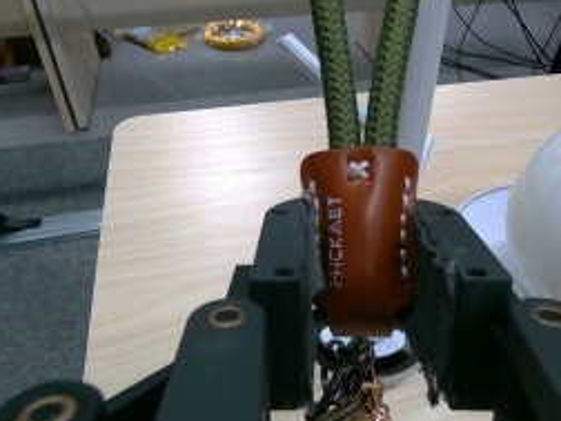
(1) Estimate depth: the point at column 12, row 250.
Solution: About 4.0ft.
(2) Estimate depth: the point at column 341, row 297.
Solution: About 0.3ft.
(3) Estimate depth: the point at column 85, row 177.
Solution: About 4.7ft.
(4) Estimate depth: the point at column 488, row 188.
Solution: About 1.2ft.
